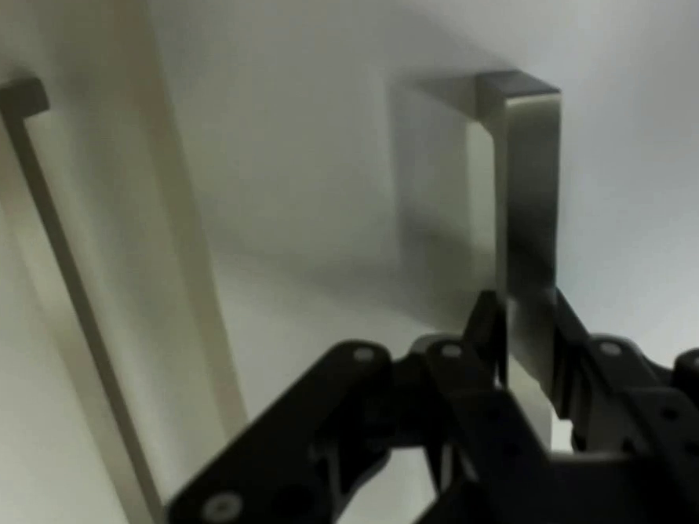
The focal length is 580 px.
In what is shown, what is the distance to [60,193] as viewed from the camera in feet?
0.831

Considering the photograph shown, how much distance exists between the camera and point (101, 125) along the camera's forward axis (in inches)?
9.52

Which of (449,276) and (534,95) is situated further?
(449,276)

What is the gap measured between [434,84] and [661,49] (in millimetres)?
62

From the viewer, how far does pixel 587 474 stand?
0.089 metres

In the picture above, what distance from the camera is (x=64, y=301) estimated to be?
0.243 meters

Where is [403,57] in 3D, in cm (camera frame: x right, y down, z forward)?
(1.5, -5.5, 15.5)

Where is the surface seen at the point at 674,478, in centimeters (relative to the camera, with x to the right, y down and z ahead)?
(4.6, 3.1, 7.8)

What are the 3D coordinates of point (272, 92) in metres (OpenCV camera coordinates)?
(-0.021, -0.047, 0.164)

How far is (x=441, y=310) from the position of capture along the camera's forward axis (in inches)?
7.01

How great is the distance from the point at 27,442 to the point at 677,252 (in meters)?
0.311

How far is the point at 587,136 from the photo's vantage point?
0.521 ft

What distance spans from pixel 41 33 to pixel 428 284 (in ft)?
0.576

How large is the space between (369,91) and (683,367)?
10.5 centimetres

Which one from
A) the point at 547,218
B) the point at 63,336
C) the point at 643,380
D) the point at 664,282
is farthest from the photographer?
the point at 63,336

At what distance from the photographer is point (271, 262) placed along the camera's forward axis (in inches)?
7.18

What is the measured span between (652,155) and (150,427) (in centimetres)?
26.4

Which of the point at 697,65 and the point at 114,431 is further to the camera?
the point at 114,431

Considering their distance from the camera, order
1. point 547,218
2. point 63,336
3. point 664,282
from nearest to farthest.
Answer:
point 547,218
point 664,282
point 63,336

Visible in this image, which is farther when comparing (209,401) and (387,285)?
(209,401)

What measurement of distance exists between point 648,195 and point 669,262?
0.94 inches

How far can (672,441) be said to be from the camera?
0.086 metres

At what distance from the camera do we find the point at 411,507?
205mm
